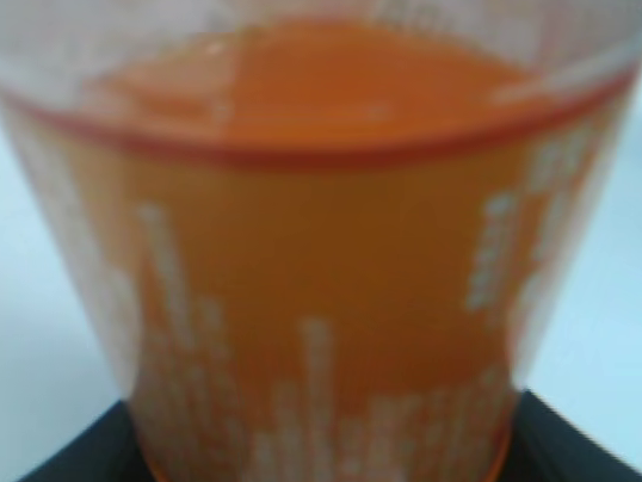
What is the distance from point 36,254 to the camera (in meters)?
0.25

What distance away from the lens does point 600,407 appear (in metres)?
0.20

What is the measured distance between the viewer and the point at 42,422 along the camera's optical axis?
0.20 m

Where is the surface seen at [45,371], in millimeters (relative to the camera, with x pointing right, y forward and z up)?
(-98, 210, -46)

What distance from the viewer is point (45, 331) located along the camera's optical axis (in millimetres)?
223

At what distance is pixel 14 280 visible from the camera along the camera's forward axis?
24.4cm

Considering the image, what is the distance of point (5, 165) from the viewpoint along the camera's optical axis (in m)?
0.31

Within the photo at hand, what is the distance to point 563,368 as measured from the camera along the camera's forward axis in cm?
20.8

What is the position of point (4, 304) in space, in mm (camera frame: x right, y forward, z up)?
(-126, 234, -25)

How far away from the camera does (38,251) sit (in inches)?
10.09

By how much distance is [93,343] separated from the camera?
22.2 centimetres

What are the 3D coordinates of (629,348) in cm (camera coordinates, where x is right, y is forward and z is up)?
(10.9, 21.3, -3.8)
